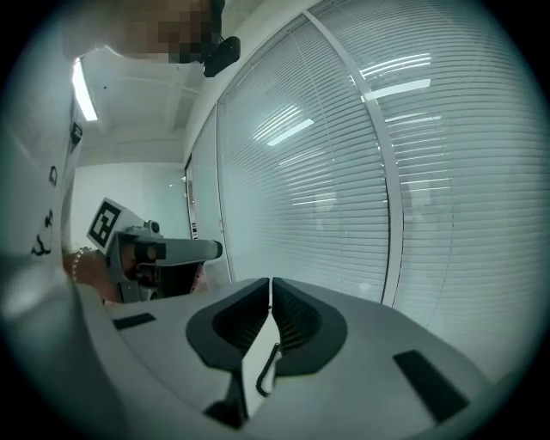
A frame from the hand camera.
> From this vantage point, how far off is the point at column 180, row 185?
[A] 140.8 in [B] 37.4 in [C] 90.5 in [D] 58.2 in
C
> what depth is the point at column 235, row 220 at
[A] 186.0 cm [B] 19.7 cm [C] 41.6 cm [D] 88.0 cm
D
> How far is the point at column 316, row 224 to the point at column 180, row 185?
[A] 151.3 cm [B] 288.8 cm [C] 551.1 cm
B
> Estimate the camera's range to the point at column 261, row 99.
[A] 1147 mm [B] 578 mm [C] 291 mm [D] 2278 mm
B
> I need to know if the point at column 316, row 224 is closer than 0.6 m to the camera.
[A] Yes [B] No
A
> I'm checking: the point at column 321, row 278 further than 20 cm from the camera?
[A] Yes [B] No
A
